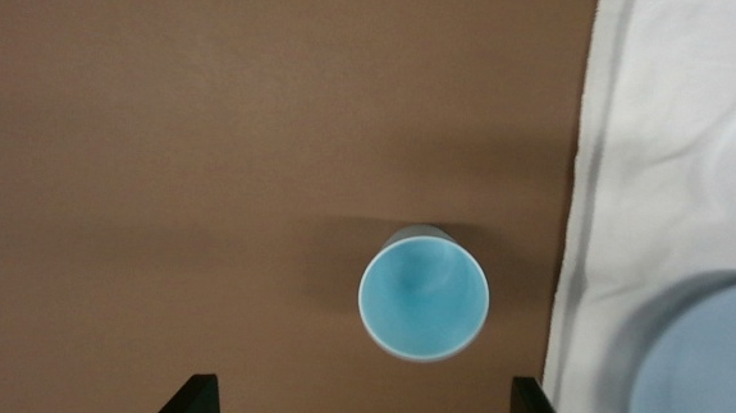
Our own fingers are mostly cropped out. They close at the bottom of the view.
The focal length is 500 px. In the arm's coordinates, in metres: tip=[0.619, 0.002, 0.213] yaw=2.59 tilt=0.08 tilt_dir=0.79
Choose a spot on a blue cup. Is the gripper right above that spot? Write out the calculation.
Blue cup: at (424, 298)
Where the gripper would land: (386, 256)
Error right in the picture ≈ 0.028 m
Error up in the picture ≈ -0.032 m
Picture right, in the arm's axes = (cos(yaw), sin(yaw)) = (cos(2.59), sin(2.59)) = (-0.852, 0.524)
Picture up, in the arm's axes = (-sin(yaw), cos(yaw)) = (-0.524, -0.852)
Move = error right * picture right + error up * picture up = 0.028 * (-0.852, 0.524) + (-0.032) * (-0.524, -0.852) = (-0.007, 0.042) m
New position = tip + move = (0.619, 0.002) + (-0.007, 0.042) = (0.612, 0.044) m
Length of the move = sqrt((-0.007)^2 + 0.042^2) = 0.043 m
Lined up (within 0.02 m)? 0.043 >= 0.02, so no
